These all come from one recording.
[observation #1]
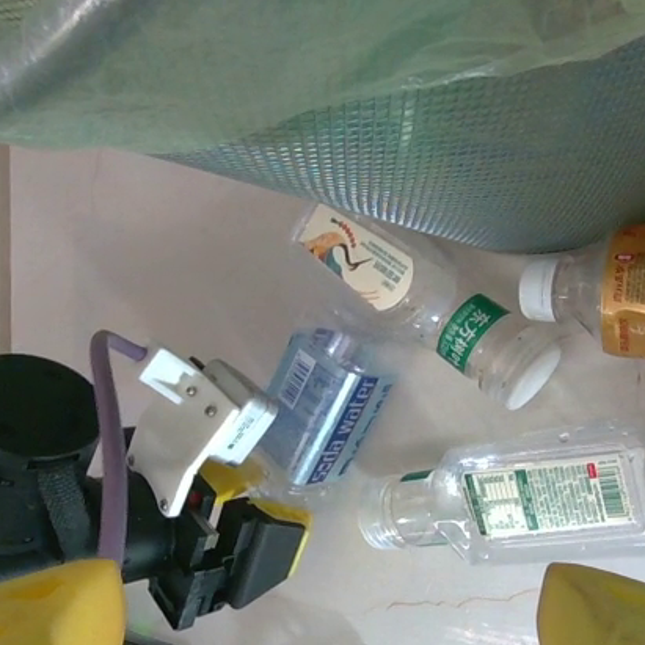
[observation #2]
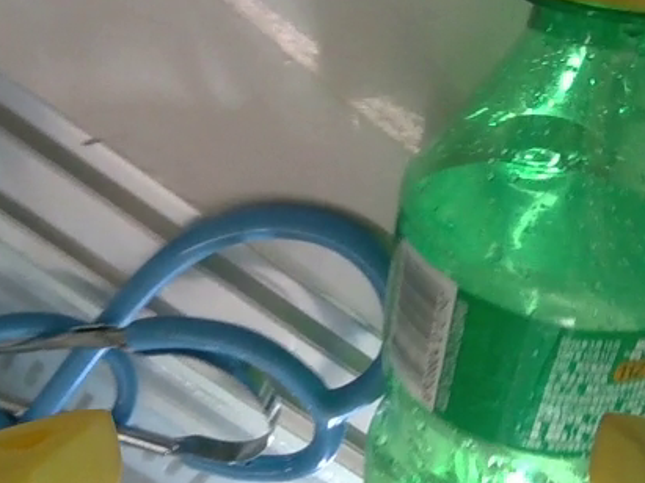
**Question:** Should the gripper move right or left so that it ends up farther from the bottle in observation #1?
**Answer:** left

